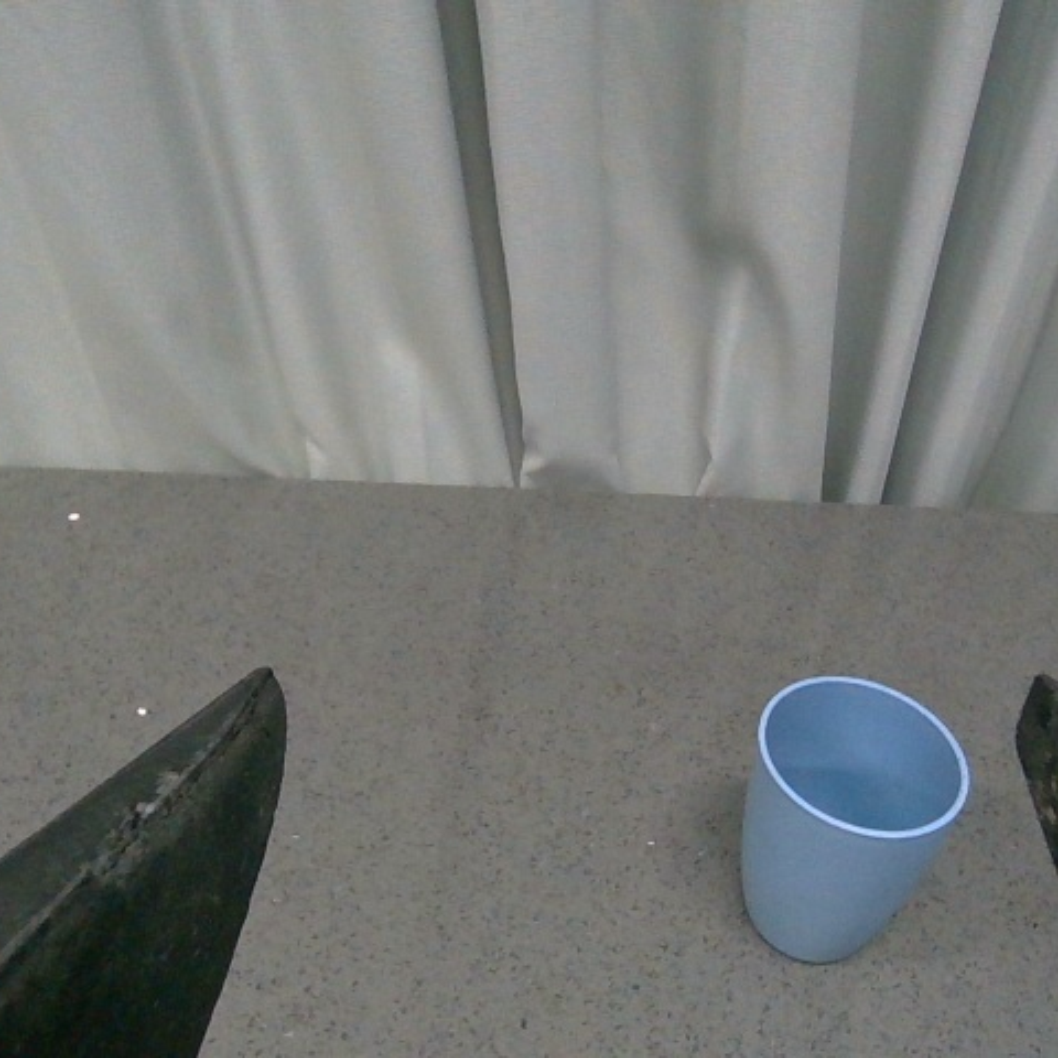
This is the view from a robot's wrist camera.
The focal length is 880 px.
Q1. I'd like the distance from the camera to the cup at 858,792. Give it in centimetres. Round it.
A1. 38 cm

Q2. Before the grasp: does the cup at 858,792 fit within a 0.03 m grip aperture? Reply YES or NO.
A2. NO

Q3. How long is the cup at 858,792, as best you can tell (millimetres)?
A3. 119 mm

